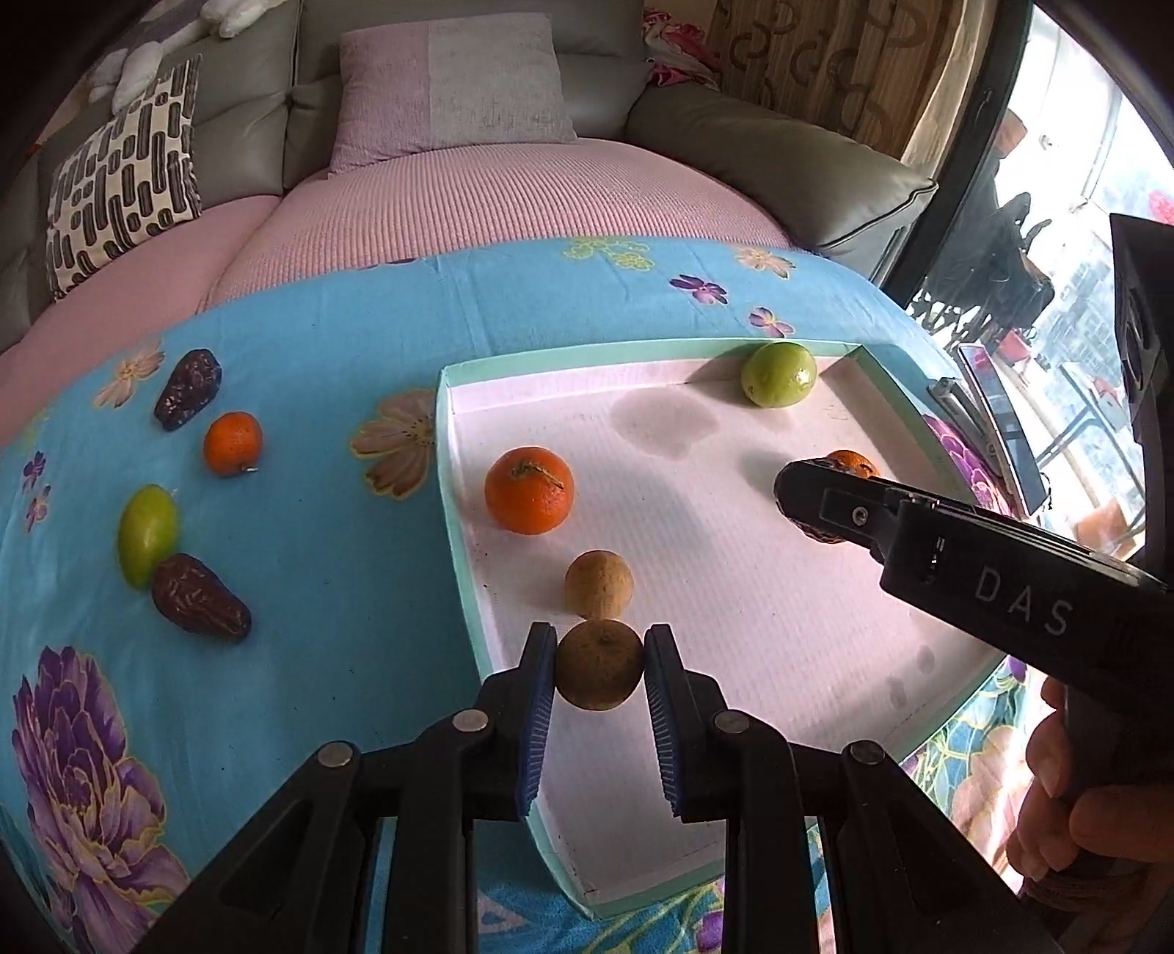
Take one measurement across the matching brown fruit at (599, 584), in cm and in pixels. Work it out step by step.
Real size ~ 2.5 cm
Edges: (563, 584), (633, 584)
Size in pixels = 633 - 563 = 70 px
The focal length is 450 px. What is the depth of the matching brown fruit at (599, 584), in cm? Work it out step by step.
Distance from the camera = focal length * real size / size in pixels = 450 * 2.5 / 70 = 16.1 cm
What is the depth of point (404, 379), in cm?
23.3
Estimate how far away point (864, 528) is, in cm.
10.4
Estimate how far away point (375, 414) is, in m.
0.22
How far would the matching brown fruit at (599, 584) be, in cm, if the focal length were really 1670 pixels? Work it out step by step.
Distance from the camera = focal length * real size / size in pixels = 1670 * 2.5 / 70 = 59.6 cm
